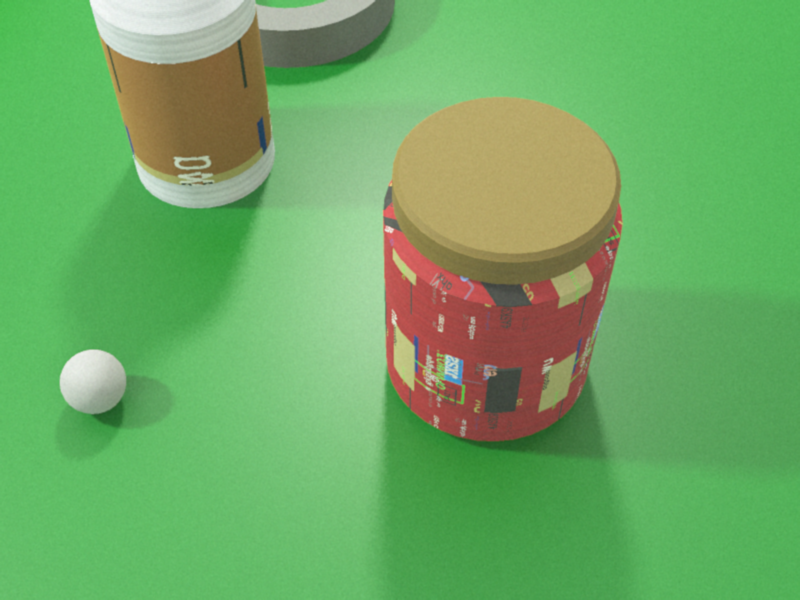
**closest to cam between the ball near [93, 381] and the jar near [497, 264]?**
jar

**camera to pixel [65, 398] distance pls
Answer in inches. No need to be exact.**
16

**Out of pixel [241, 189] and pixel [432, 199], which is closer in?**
pixel [432, 199]

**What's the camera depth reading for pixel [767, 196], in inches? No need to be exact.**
20

